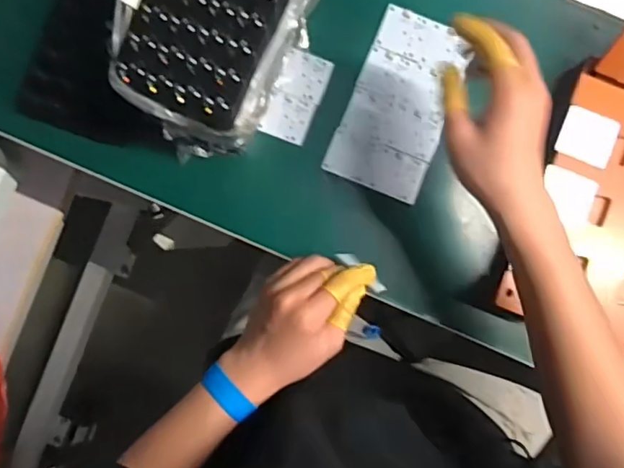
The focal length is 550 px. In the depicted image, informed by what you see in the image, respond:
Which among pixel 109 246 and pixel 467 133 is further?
pixel 109 246

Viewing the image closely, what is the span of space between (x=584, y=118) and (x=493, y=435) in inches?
13.19

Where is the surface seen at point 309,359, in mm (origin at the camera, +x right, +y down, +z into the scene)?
(-2, 100, 438)

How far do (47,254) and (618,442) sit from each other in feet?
2.375

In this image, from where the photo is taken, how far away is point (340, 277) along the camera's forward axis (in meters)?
0.446

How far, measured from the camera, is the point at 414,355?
0.676 m

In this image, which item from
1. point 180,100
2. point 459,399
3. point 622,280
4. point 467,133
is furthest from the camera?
point 459,399

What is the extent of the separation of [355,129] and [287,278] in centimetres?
17.7

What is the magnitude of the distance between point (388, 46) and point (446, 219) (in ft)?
0.594

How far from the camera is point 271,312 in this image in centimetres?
43.9

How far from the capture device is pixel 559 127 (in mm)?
511

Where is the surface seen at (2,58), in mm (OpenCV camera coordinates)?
(-301, -170, 535)

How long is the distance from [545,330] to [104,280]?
0.932 meters

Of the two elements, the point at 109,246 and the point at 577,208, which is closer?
the point at 577,208

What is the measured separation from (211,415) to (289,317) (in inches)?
4.02

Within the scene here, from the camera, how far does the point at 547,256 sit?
15.63 inches

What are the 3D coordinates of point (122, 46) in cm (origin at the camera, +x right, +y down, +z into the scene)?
(-14.6, -14.5, 42.5)

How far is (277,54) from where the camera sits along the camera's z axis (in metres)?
0.469

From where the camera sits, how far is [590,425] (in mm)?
390

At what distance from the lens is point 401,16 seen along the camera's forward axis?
54.4 cm

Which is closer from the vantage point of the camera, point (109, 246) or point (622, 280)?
point (622, 280)

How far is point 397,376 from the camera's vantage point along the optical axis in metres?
0.612

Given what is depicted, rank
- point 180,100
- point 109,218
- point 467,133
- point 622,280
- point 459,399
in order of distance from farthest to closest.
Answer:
point 109,218 > point 459,399 > point 622,280 > point 180,100 > point 467,133
